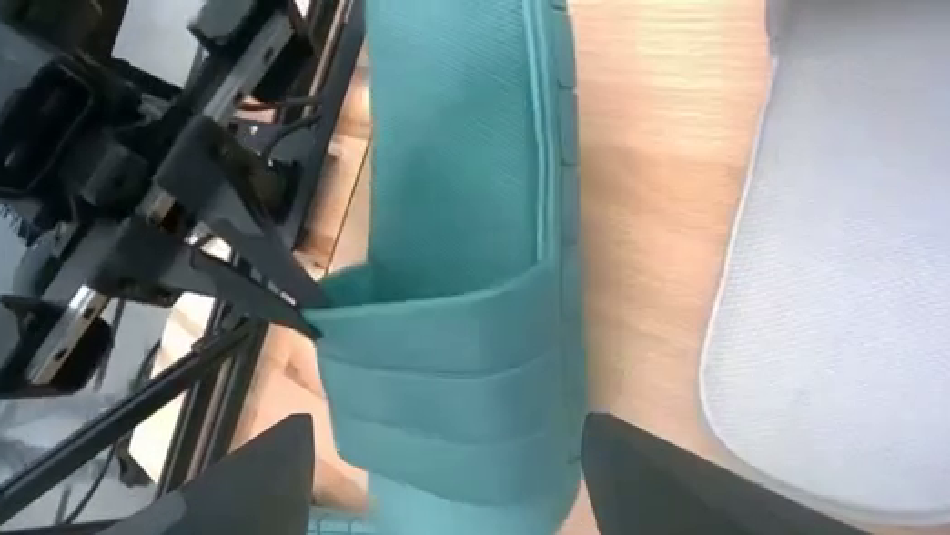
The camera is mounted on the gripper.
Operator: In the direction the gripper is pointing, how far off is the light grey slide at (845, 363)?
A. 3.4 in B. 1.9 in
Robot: B.
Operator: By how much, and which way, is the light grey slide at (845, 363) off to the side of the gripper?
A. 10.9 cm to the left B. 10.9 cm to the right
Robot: B.
